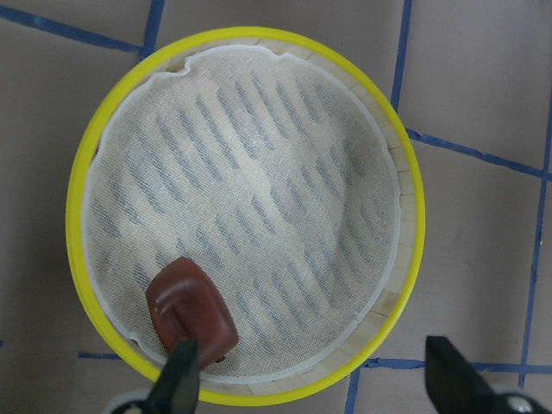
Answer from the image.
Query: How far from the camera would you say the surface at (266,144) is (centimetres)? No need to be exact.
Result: 27
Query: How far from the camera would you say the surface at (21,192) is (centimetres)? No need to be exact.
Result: 29
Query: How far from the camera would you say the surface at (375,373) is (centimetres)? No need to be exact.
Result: 40
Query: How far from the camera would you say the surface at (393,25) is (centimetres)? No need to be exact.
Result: 41
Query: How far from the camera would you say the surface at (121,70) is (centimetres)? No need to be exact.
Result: 32
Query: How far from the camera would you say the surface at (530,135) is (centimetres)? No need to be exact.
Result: 48
